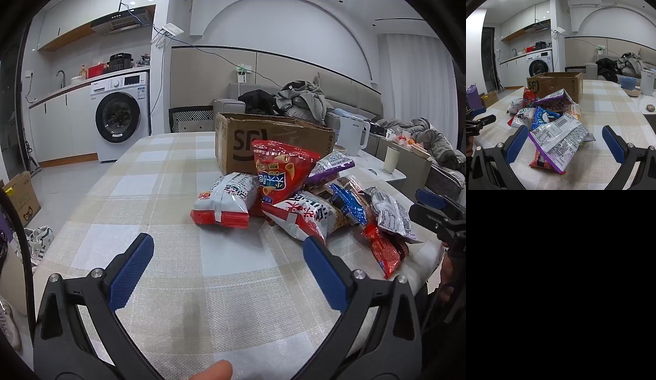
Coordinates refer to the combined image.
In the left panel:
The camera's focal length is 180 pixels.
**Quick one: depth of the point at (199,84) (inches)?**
81.4 in.

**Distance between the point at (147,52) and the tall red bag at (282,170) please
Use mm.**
2640 mm.

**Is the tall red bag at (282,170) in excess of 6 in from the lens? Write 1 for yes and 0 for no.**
1

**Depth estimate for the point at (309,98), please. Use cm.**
206.1 cm.

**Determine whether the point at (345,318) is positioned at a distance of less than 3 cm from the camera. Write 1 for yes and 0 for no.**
0

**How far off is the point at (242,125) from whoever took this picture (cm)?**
28.7 cm.

